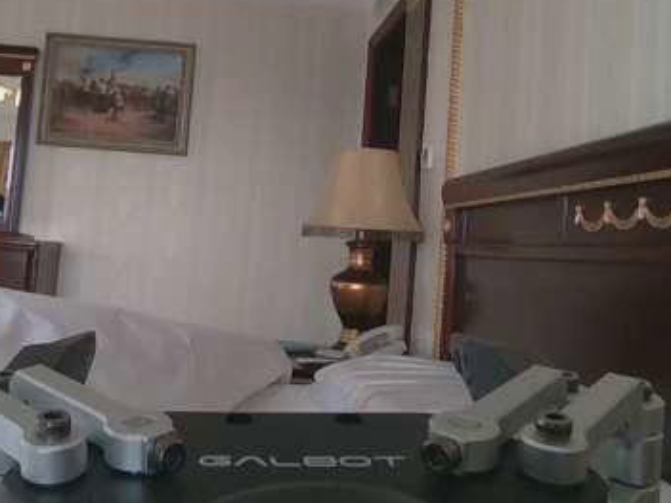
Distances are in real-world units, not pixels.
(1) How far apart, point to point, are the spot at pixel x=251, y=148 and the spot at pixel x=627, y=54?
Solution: About 2.63 metres.
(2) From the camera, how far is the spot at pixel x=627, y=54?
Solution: About 1.42 metres.
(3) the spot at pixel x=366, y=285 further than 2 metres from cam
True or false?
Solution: True.
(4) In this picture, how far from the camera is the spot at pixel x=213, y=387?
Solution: About 1.38 metres.
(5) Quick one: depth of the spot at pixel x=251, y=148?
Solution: About 3.86 metres.
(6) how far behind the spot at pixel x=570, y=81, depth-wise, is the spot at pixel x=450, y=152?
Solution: About 0.79 metres.
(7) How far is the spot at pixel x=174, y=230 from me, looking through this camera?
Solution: About 3.80 metres.
